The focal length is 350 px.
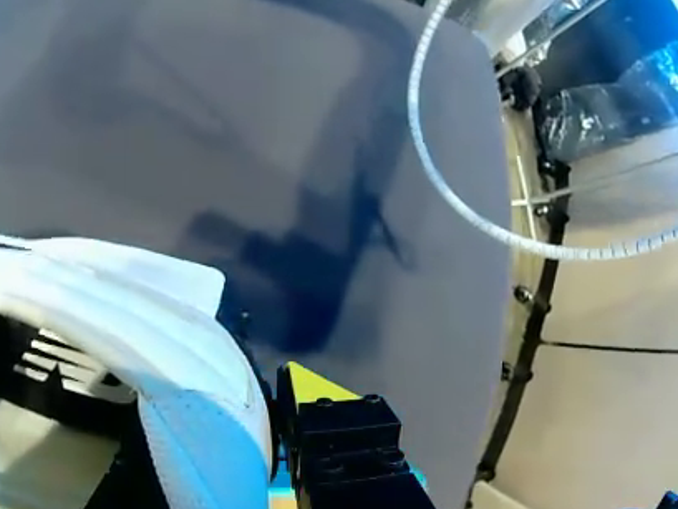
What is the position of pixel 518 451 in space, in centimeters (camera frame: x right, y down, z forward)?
(86.9, 88.6, 126.6)

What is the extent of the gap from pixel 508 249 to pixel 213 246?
0.426m

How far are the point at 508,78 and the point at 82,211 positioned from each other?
1.953 metres

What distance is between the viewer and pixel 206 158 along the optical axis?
0.354 meters

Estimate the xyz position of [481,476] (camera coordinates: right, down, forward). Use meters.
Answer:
(0.740, 1.041, 1.329)

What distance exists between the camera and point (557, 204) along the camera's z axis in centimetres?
165.0

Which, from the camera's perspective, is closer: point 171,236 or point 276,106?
point 171,236

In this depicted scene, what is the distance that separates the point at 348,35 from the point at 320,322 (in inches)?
15.55

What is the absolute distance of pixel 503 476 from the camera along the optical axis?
49.40 inches

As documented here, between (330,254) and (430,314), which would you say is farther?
(430,314)

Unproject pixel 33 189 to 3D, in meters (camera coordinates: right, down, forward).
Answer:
(-0.335, -0.069, 0.276)

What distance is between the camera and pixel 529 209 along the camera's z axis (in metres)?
1.639

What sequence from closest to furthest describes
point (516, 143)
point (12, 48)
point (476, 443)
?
point (12, 48)
point (476, 443)
point (516, 143)

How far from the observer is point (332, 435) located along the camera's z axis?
0.076 m

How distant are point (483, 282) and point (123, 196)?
0.476 m

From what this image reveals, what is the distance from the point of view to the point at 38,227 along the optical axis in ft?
0.908

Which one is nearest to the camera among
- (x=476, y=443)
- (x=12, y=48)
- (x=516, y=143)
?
(x=12, y=48)

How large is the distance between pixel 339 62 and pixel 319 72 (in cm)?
3.8

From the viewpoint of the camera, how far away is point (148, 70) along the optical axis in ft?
1.097

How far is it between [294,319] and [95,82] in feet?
1.223

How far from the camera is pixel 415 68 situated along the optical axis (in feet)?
1.534

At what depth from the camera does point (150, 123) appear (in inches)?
13.08
